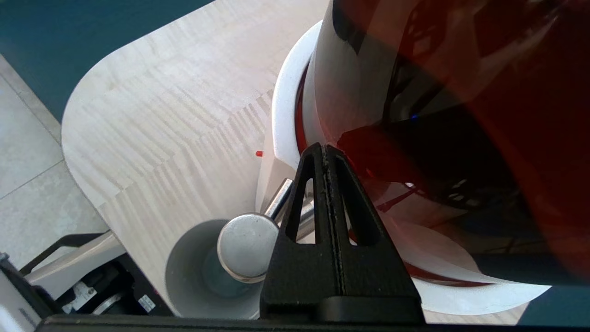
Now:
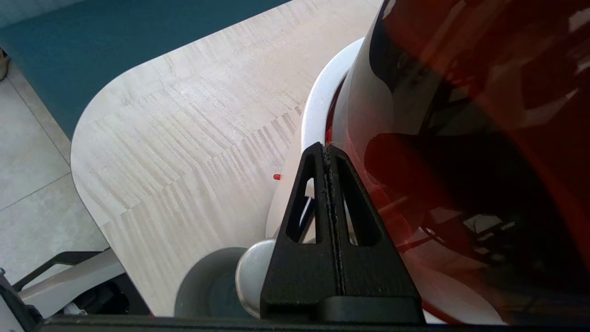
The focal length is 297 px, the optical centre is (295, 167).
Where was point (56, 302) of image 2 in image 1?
[65, 281]
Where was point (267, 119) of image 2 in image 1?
[252, 97]
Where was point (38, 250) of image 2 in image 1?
[43, 234]
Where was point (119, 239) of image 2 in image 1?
[115, 218]
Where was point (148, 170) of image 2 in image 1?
[138, 152]
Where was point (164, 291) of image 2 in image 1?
[161, 264]
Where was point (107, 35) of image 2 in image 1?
[88, 15]
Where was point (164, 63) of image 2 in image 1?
[146, 44]
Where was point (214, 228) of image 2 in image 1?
[205, 204]
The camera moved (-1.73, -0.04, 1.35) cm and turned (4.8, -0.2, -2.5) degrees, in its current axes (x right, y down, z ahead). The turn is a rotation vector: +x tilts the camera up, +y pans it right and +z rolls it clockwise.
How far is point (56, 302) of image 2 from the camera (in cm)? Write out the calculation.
In image 1: (65, 281)
Lens distortion: small
Corrected for the turn = (65, 281) rotated by (-4.8, 0.2, 2.5) degrees = (53, 300)
Shift in x = 53 - 56 = -3 px, too small to triangulate
Depth ~ 72.5 cm
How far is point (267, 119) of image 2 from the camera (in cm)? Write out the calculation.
In image 1: (252, 97)
Lens distortion: small
Corrected for the turn = (252, 97) rotated by (-4.8, 0.2, 2.5) degrees = (256, 121)
Shift in x = 256 - 267 = -11 px
Pixels from centre = 256 - 295 = -39 px
Depth = (focal length * move right - pixels from centre * move ahead) / shift = (297 * (-1.73) - (-39) * 1.35) / (-11) = (-513.81 - (-52.65)) / (-11) = -461.16 / (-11) = 41.9 cm
